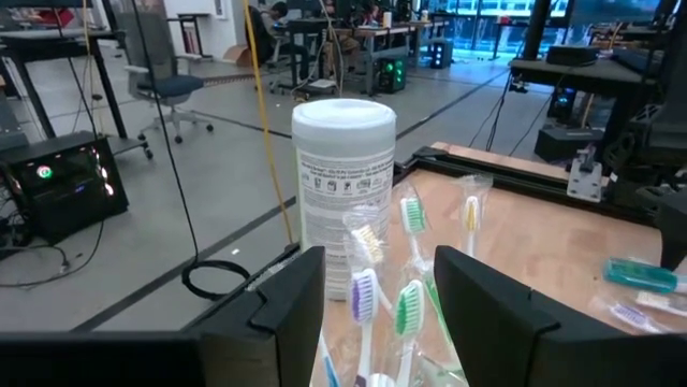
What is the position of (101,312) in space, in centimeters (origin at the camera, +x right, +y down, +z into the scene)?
(-104.8, 49.4, 147.2)

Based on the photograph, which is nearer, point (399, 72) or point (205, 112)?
point (205, 112)

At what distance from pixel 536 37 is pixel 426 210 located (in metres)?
0.921

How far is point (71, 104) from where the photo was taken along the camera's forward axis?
298.4cm

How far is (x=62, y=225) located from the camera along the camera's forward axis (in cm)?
194.1

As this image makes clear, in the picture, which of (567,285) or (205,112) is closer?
(567,285)

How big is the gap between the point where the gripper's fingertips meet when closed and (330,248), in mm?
273

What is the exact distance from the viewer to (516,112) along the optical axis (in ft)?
13.585

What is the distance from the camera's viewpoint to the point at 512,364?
65 millimetres

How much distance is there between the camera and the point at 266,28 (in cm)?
458.2

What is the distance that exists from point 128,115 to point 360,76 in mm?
2851

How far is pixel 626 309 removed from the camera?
399 millimetres

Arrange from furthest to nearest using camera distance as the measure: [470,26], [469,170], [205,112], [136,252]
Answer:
1. [470,26]
2. [205,112]
3. [136,252]
4. [469,170]

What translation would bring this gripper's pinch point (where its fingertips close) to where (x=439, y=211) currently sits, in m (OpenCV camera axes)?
(0.147, 0.005, 0.478)

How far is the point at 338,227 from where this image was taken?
0.360 meters

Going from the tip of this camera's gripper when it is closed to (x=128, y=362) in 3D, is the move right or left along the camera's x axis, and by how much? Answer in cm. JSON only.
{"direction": "left", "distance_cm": 3.3}

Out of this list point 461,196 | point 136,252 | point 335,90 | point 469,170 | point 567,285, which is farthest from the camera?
point 335,90

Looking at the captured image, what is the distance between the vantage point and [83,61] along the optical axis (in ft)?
9.442

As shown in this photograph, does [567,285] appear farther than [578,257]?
No

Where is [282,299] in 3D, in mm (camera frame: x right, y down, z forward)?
(-13, 21, 70)

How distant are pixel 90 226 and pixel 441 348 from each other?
92.73 inches

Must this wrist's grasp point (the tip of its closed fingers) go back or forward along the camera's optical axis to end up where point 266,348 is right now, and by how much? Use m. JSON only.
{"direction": "back", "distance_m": 0.055}

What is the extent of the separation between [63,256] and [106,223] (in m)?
0.318

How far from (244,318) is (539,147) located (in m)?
3.524

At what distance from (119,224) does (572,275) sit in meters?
2.311

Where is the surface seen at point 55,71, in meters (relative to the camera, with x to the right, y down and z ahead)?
(-2.418, -1.039, 2.857)

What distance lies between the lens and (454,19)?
5.278 metres
